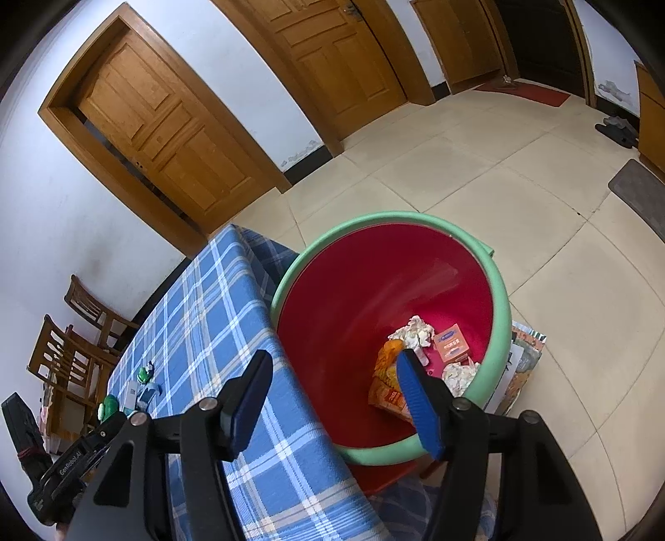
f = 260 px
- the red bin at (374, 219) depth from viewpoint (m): 0.269
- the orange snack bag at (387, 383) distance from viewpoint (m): 0.391
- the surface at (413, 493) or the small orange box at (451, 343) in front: surface at (413, 493)
